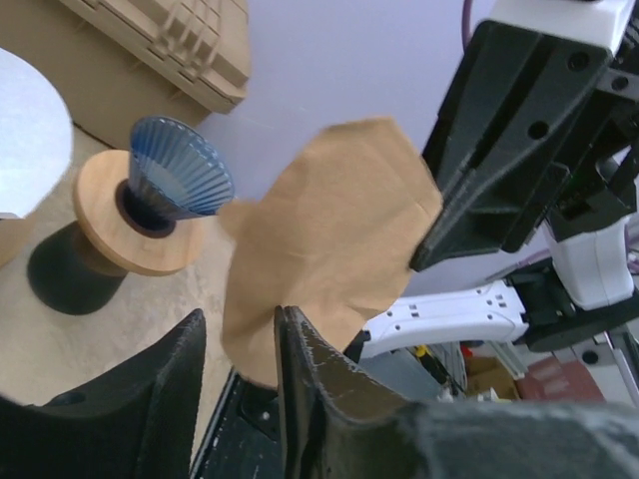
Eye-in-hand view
Input: Is the gap between the fingertips and the brown filter near (329,235) smaller than 8.8 centimetres? Answer yes or no.
Output: yes
Input: teleop check: sideways distance from claw to the box near (138,59)? No need to be exact. Spell it out.
Output: fourteen centimetres left
Input: Work out how far the box near (138,59) is from the camera's viewpoint. No need to be exact. Spell it out.
Output: forty-seven centimetres
